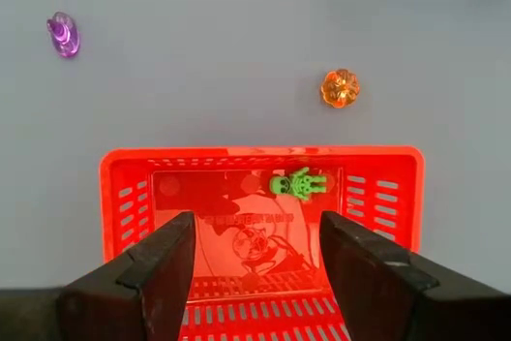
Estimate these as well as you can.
Question: Relative position in the image: is the purple trinket right or left of the green skeleton?
Answer: left

Question: Answer up or down. In the frame, which way is the green skeleton from the purple trinket?
Answer: down

